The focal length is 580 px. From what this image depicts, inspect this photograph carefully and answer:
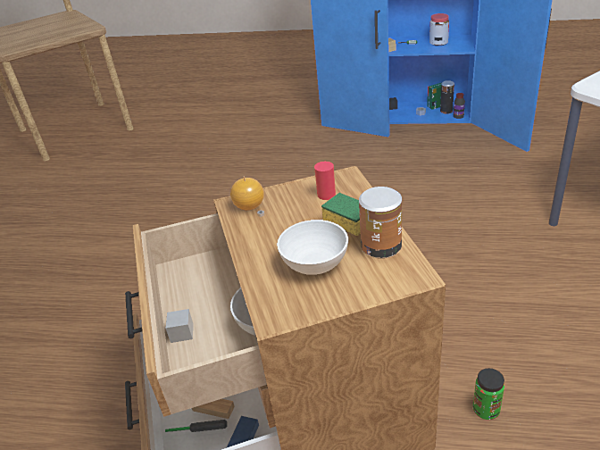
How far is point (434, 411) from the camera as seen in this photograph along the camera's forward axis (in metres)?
1.150

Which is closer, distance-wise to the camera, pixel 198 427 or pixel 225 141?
pixel 198 427

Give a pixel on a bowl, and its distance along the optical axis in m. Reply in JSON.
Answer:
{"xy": [312, 246], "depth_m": 1.059}

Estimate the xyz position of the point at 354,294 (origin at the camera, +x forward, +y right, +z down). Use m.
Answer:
(0.959, 0.092, 0.115)

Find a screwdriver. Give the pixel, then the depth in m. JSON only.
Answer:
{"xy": [202, 426], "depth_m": 1.178}

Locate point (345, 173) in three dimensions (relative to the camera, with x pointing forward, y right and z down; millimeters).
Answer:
(1267, 102, -113)

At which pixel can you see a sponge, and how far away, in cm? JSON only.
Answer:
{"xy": [343, 212], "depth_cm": 108.3}

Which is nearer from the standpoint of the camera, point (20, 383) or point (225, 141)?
point (20, 383)

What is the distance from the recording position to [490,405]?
1238 millimetres

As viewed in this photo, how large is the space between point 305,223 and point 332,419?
14.40 inches

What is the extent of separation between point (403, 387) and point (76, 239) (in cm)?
135.8

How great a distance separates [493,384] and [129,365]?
91.1 cm

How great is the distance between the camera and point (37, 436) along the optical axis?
1378 mm

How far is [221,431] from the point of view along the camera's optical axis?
1183 millimetres

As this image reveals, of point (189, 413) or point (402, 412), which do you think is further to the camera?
point (189, 413)

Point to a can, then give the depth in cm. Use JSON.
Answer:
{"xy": [380, 221], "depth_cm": 97.2}

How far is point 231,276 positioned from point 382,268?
1.155ft

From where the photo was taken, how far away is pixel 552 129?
2280mm

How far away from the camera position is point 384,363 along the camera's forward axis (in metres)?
1.019

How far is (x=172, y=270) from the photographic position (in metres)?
1.243

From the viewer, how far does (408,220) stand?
74.76 inches
